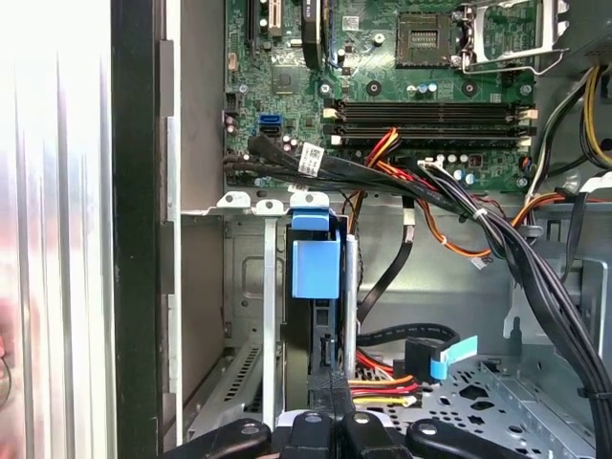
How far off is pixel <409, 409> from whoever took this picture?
around 25.2cm
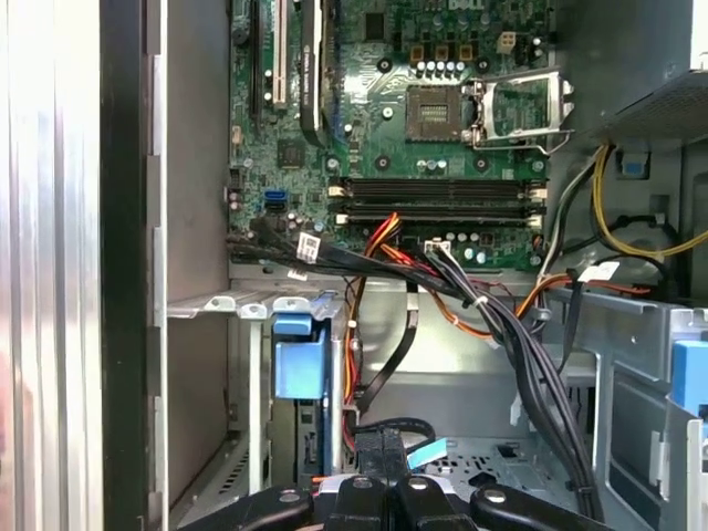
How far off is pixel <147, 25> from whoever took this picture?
around 18.9cm
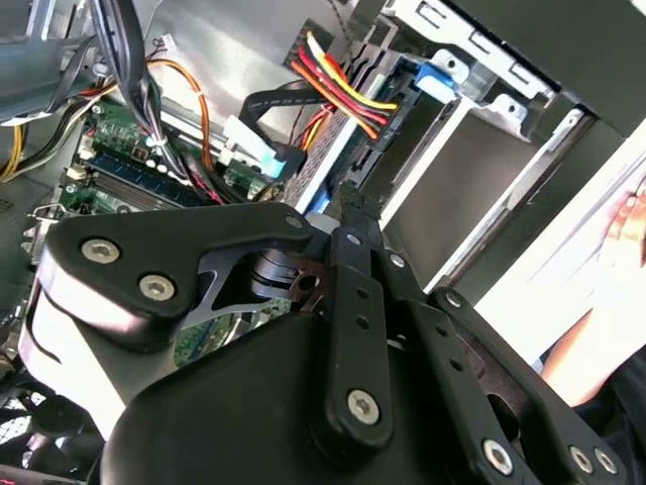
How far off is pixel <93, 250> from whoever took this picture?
around 7.1cm
